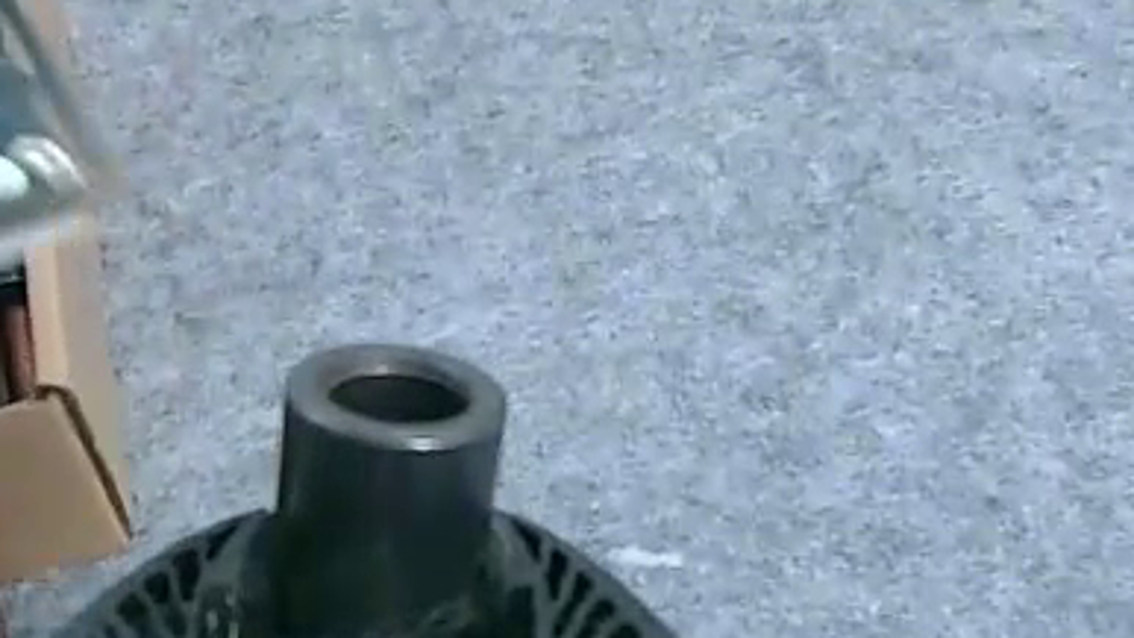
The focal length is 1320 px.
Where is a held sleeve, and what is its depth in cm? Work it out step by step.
Position in the image: (392, 530)
Opposite edges: (270, 543), (501, 596)
Apparent span = sqrt((501 - 270)^2 + (596 - 543)^2) = 237 px
Real span ≈ 2.0 cm
Depth = focal length * real span / apparent span = 1320 * 2.0 / 237 = 11.1 cm
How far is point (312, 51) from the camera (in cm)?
32.7
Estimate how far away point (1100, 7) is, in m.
0.321
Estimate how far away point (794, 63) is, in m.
0.314
